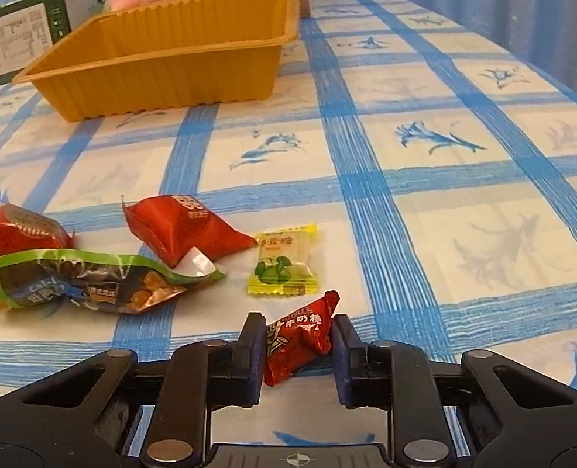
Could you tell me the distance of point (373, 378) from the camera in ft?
0.296

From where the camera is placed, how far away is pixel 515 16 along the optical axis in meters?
0.691

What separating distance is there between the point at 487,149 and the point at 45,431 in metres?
0.296

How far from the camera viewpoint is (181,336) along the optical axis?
0.607 ft

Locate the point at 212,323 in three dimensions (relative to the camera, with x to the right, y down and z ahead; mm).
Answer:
(-33, 40, 189)

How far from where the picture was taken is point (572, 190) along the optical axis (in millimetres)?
232

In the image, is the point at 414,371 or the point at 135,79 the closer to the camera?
the point at 414,371

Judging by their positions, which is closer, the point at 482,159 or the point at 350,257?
the point at 350,257

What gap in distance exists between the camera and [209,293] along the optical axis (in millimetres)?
203

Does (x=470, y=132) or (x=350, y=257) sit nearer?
(x=350, y=257)

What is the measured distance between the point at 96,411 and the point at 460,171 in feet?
0.822

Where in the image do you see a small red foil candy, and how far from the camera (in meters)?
(300, 338), 0.139 meters

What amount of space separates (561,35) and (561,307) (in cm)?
83.3

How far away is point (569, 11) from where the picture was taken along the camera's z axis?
68.3 cm

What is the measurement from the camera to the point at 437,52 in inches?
17.03

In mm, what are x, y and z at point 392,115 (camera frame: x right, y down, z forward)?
(82, -93, 329)

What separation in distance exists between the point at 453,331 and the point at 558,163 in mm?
168

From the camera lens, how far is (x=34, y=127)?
40.3 cm
